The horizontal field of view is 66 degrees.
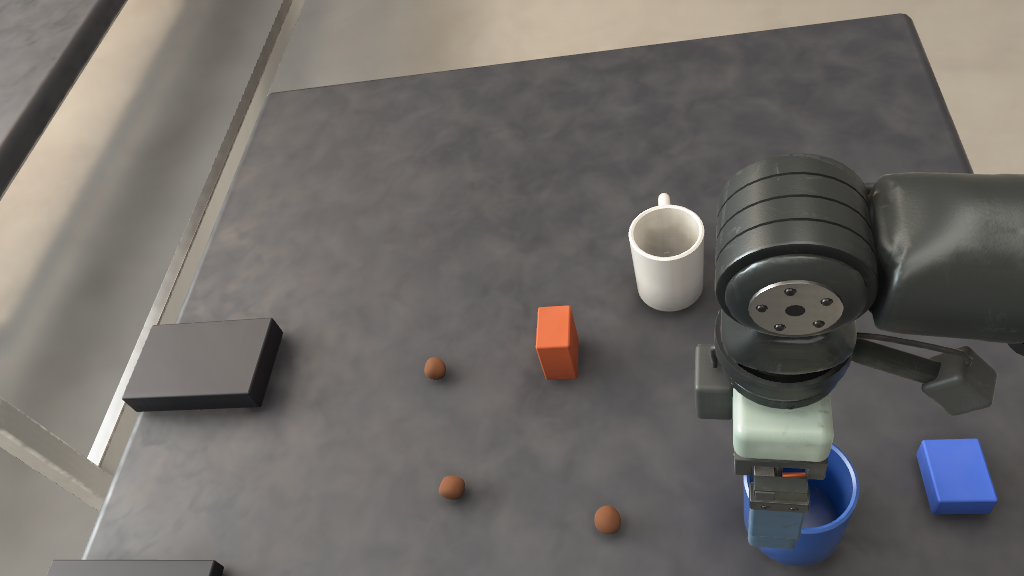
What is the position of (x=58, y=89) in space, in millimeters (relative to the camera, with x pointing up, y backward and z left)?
(320, -1277, 731)

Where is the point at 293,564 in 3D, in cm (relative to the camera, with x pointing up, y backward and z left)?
(-23.4, -67.1, 18.5)

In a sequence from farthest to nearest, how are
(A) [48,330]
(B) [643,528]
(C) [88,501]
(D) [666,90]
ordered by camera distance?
(A) [48,330] > (C) [88,501] > (D) [666,90] > (B) [643,528]

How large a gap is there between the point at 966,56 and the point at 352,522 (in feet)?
6.290

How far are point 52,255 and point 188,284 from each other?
0.728 m

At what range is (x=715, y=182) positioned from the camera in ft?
2.755

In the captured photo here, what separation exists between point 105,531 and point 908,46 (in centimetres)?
98.4

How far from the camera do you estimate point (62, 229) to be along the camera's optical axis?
7.298 ft

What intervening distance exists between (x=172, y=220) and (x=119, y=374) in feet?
1.612

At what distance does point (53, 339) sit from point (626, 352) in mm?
1748

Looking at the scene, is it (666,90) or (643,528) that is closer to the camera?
(643,528)

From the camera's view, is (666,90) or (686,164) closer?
(686,164)

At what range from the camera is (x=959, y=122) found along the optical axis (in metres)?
1.802

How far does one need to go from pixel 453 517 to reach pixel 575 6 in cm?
202.5

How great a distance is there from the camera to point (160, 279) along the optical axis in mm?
2017

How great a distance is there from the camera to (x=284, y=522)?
0.697 m

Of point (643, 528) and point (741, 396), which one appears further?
point (643, 528)

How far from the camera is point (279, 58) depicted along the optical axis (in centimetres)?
218.2

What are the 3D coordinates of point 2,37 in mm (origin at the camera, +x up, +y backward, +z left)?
(437, -1381, 888)

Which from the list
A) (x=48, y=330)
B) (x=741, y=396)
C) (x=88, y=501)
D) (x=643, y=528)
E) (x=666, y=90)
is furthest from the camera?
(x=48, y=330)

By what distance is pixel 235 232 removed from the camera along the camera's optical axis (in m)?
0.945

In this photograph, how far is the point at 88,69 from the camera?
9.004 ft

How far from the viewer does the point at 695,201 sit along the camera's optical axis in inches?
32.64
